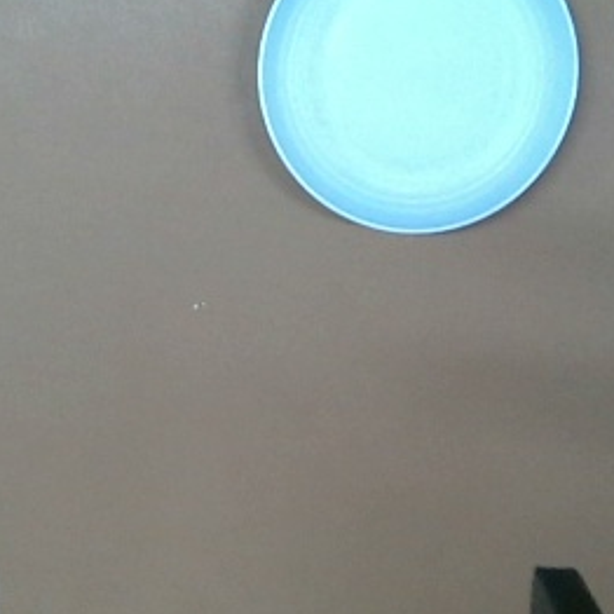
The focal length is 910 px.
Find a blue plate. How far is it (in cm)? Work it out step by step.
Pixel: (420, 50)
Edges: (261, 71), (577, 71)
Size in the image = 577 − 261 = 316 px
Actual size ≈ 19.9 cm
Depth = focal length × actual size ÷ size in the image = 910 × 19.9 ÷ 316 = 57.3 cm
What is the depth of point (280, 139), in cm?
58.3
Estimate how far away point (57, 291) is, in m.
0.634
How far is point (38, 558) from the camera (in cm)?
67.8
